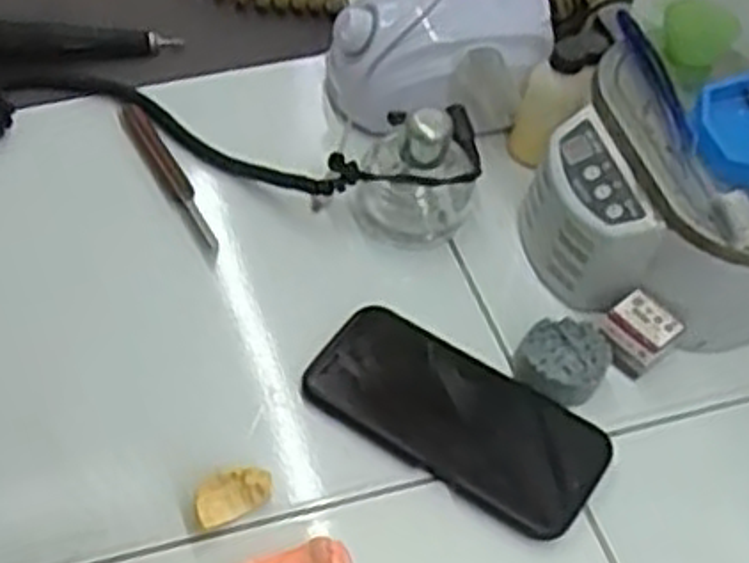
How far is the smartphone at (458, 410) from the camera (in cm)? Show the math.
Opposite edges: (329, 340), (589, 501)
Physical size parallel to the image plane ≈ 17.7 cm
Apparent size = √((589 - 329)² + (501 - 340)²) = 306 px
Focal length ≈ 1030 px
Depth = focal length · physical size / apparent size = 1030 · 17.7 / 306 = 59.6 cm
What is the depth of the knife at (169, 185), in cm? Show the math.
Opposite edges: (123, 106), (217, 254)
Physical size parallel to the image plane ≈ 11.9 cm
Apparent size = √((217 - 123)² + (254 - 106)²) = 175 px
Depth = focal length · physical size / apparent size = 1030 · 11.9 / 175 = 70.0 cm
